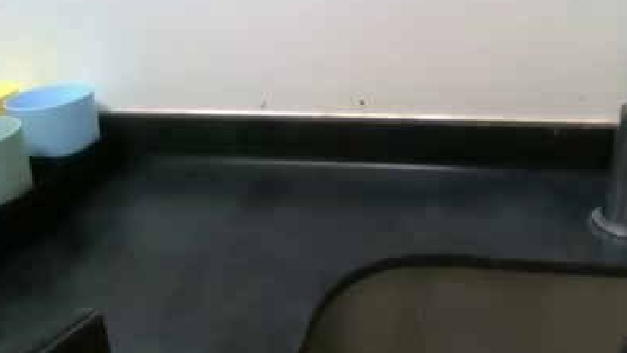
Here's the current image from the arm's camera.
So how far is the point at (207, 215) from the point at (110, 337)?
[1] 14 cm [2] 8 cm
[1] 14 cm

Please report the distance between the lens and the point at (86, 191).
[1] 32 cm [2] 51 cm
[2] 51 cm

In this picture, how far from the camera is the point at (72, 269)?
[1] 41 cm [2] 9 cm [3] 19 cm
[1] 41 cm

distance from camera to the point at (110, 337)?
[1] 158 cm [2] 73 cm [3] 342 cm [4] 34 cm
[4] 34 cm

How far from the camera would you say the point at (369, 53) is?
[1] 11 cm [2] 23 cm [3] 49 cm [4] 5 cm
[3] 49 cm

